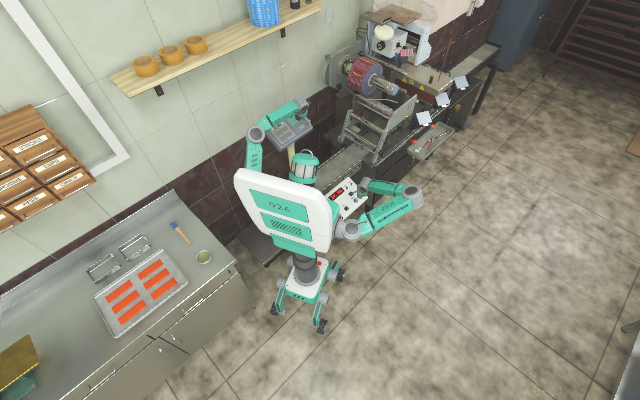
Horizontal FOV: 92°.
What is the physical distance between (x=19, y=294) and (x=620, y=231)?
14.826ft

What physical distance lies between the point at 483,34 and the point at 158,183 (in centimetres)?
438.6

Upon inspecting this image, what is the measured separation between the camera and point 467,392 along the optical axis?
6.955 feet

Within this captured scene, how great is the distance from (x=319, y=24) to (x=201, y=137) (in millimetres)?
1126

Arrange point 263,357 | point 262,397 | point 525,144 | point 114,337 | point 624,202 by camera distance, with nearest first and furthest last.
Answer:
point 114,337, point 262,397, point 263,357, point 624,202, point 525,144

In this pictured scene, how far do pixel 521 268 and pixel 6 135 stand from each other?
3.348m

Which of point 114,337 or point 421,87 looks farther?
point 421,87

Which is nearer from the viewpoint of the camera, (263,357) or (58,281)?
(58,281)

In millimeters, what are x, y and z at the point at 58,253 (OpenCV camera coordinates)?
(-1456, 298, 1733)

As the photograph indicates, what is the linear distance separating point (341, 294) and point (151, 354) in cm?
138.1

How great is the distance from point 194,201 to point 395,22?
1919 mm

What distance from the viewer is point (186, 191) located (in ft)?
7.039

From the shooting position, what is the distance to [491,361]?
2.230 metres

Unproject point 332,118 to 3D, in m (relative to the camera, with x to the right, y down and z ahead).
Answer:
(0.117, -0.766, 2.924)

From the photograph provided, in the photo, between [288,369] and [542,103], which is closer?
[288,369]

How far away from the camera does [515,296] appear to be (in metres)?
2.506

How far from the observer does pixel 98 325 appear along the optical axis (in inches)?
63.25

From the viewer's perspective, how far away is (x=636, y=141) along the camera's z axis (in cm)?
349.9

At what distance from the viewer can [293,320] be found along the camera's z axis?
2434 mm

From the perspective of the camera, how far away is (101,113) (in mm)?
1492

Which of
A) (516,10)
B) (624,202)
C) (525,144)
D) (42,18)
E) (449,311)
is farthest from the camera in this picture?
(516,10)

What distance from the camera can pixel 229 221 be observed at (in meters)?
2.680

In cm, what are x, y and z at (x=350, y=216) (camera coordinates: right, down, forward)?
(29.5, 16.0, 301.0)
